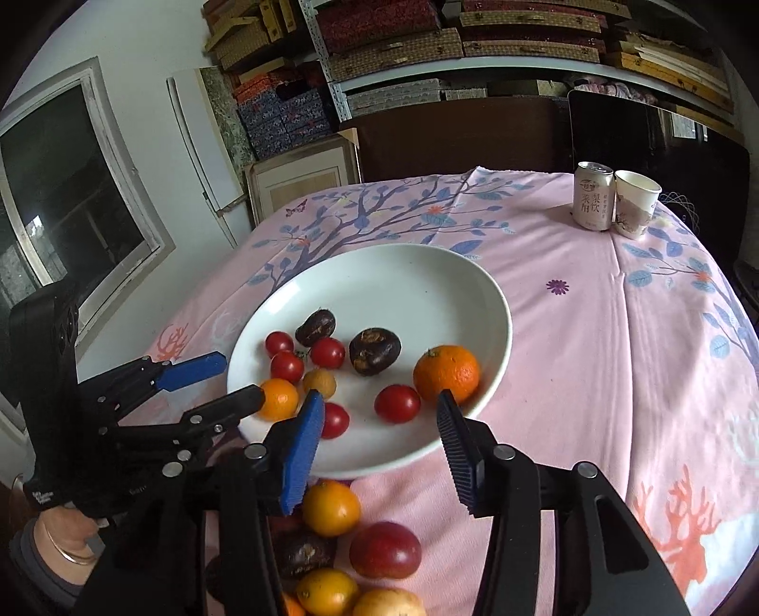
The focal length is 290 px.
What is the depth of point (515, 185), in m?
0.456
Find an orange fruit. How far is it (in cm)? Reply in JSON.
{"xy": [449, 366], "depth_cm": 18.4}
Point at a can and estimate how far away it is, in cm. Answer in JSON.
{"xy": [594, 180], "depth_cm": 27.6}
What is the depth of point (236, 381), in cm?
24.6
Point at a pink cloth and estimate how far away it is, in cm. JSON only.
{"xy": [610, 396], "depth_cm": 17.1}
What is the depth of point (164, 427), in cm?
11.2
